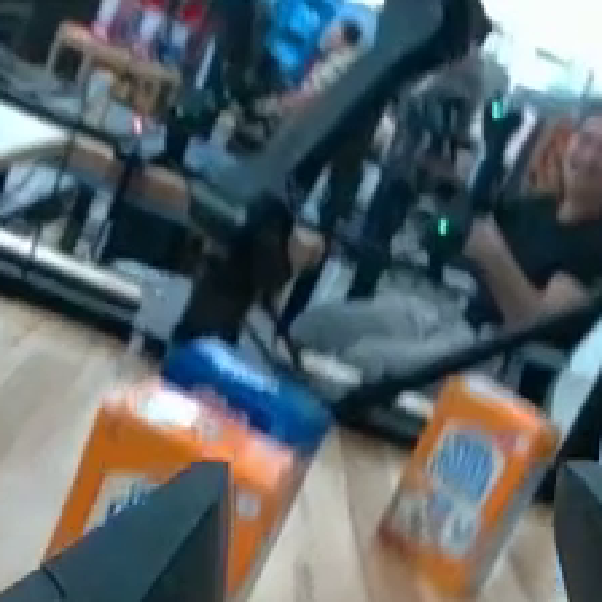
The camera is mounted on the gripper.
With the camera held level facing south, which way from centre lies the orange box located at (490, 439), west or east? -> west
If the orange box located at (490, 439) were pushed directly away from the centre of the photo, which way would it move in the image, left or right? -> right
